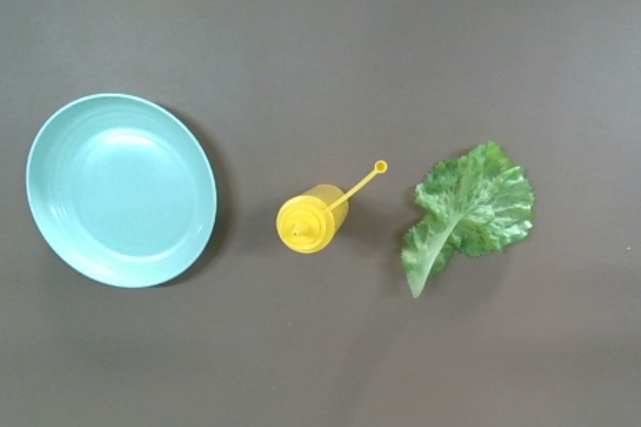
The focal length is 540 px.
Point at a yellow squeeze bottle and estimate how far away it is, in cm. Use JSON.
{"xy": [312, 216], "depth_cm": 42.2}
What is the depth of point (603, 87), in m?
0.536
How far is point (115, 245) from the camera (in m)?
0.579
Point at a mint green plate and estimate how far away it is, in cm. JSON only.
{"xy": [119, 174], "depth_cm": 56.3}
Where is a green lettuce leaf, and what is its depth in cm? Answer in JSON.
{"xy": [474, 196], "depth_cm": 55.0}
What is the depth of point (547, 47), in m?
0.528
